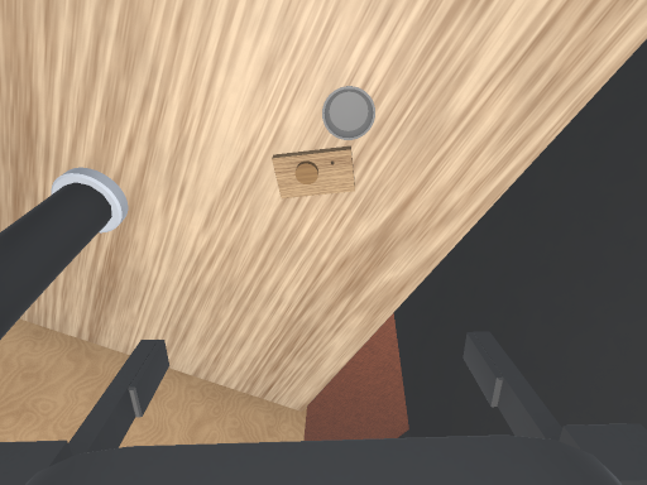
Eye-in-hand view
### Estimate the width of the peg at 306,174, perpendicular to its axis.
3 centimeters

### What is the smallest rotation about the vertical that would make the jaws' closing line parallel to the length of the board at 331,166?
8 degrees

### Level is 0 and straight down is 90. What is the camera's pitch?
54 degrees

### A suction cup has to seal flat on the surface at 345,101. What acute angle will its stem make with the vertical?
0 degrees

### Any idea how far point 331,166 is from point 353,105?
7 centimeters

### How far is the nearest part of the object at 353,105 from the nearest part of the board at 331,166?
1 centimeter

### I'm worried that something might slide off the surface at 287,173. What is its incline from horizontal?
0 degrees

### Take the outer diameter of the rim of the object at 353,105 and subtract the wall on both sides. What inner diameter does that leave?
5 centimeters

